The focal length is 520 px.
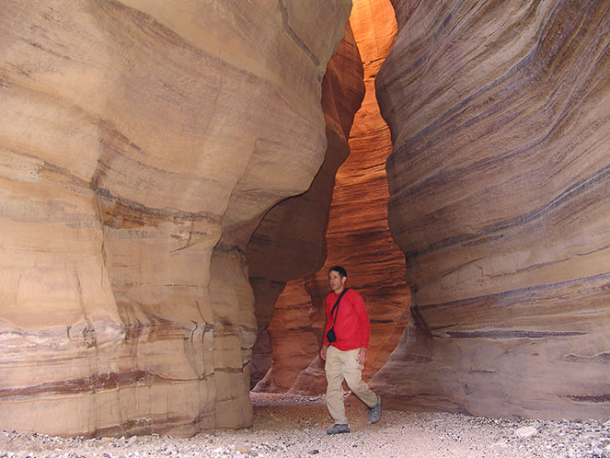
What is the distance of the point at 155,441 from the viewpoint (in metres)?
3.42

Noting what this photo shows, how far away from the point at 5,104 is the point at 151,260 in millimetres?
1634

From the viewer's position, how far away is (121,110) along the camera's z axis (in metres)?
4.04

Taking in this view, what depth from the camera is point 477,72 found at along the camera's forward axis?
228 inches

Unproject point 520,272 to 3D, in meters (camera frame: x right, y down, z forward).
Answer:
(2.16, 0.44, 5.23)

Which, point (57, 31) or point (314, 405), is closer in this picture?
point (57, 31)

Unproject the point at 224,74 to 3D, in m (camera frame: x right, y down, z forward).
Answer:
(-0.71, -1.35, 4.56)

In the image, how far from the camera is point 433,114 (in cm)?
662

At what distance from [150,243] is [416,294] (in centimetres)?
412

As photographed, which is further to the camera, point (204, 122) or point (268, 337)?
point (268, 337)

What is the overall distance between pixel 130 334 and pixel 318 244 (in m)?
6.77

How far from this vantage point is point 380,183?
12780 millimetres

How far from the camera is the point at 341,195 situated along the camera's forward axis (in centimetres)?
1328

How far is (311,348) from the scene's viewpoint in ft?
45.2

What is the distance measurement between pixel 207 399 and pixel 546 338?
9.99 feet

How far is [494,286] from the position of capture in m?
5.55

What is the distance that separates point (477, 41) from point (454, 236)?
88.4 inches

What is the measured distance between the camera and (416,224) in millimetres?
7155

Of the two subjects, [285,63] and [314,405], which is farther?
[314,405]

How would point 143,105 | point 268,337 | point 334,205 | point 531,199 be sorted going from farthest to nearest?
point 268,337
point 334,205
point 531,199
point 143,105

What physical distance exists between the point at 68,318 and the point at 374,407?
3170mm

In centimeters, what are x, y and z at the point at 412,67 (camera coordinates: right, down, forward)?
(150, -225, 727)

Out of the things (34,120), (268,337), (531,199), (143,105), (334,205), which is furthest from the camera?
(268,337)
